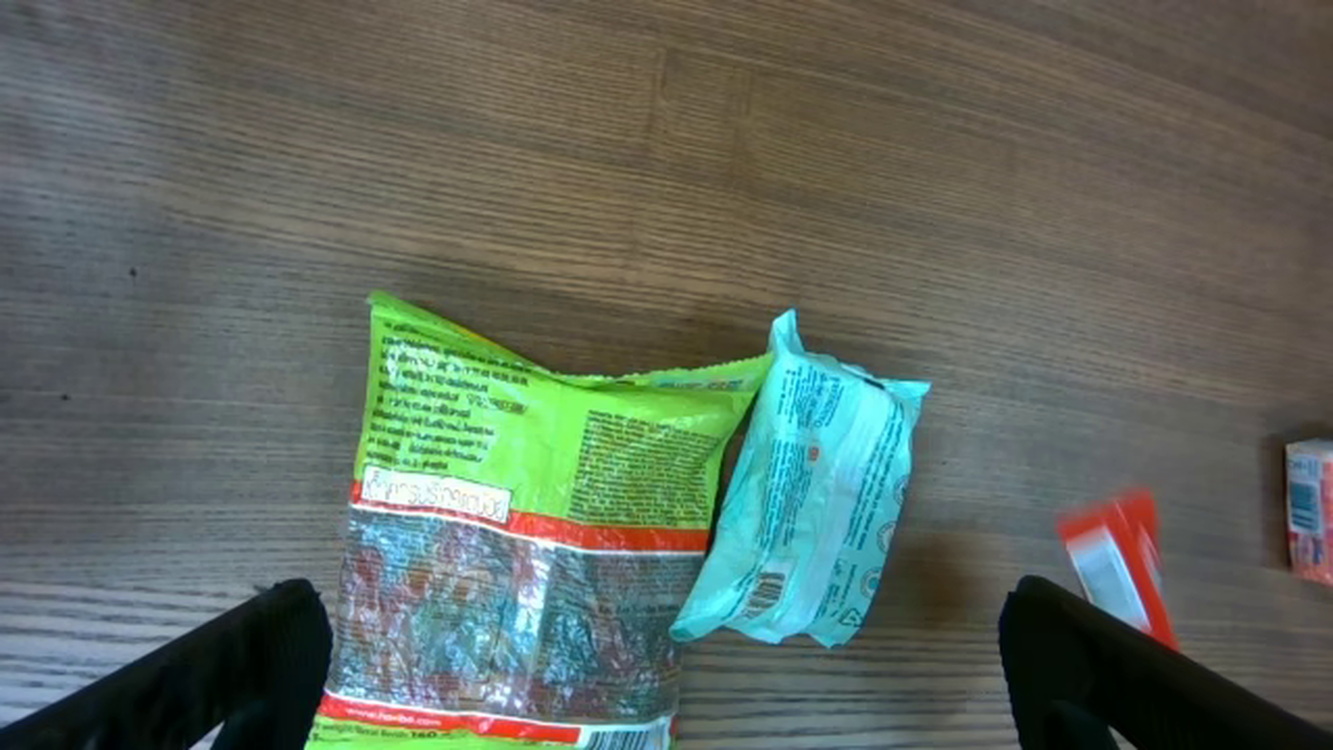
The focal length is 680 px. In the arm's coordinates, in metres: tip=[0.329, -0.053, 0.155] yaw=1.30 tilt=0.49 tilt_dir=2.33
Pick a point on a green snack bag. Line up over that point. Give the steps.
Green snack bag: at (534, 478)
Going straight down, the gripper lands at: (556, 461)
Error right in the picture ≈ -0.008 m
Error up in the picture ≈ -0.005 m
Picture right, in the arm's axes = (cos(yaw), sin(yaw)) = (cos(1.30), sin(1.30)) = (0.267, 0.964)
Picture up, in the arm's axes = (-sin(yaw), cos(yaw)) = (-0.964, 0.267)
Move = error right × picture right + error up × picture up = -0.008 × (0.267, 0.964) + (-0.005) × (-0.964, 0.267) = (0.003, -0.009) m
New position = tip + move = (0.329, -0.053) + (0.003, -0.009) = (0.332, -0.062) m
Distance to move = √(0.003² + (-0.009)²) = 0.009 m
Lined up to begin with (within 0.02 m)? 0.009 < 0.02, so yes
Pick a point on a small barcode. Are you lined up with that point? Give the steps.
Small barcode: at (765, 594)
Going straight down, the gripper lands at: (556, 461)
Error right in the picture ≈ 0.075 m
Error up in the picture ≈ -0.050 m
Picture right, in the arm's axes = (cos(yaw), sin(yaw)) = (cos(1.30), sin(1.30)) = (0.267, 0.964)
Picture up, in the arm's axes = (-sin(yaw), cos(yaw)) = (-0.964, 0.267)
Move = error right × picture right + error up × picture up = 0.075 × (0.267, 0.964) + (-0.050) × (-0.964, 0.267) = (0.068, 0.059) m
New position = tip + move = (0.329, -0.053) + (0.068, 0.059) = (0.397, 0.006) m
Distance to move = √(0.068² + 0.059²) = 0.090 m
Lined up (within 0.02 m)? 0.090 ≥ 0.02, so no
